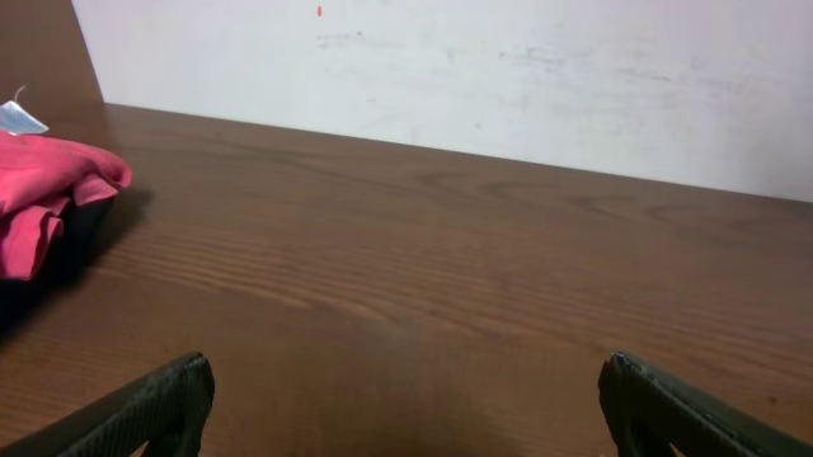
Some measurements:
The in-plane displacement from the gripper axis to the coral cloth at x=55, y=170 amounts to 271 mm to the left and 25 mm down.
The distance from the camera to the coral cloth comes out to 312 mm.
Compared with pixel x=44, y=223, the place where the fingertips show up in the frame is lower.
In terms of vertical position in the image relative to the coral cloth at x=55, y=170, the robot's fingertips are further down.
